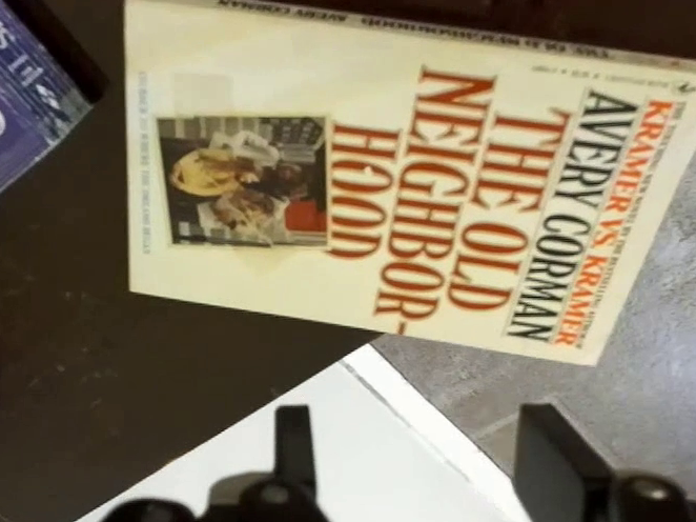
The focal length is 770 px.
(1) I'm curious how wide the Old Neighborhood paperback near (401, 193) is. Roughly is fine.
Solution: 11 cm.
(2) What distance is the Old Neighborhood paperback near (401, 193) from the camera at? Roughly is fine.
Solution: 25 cm.
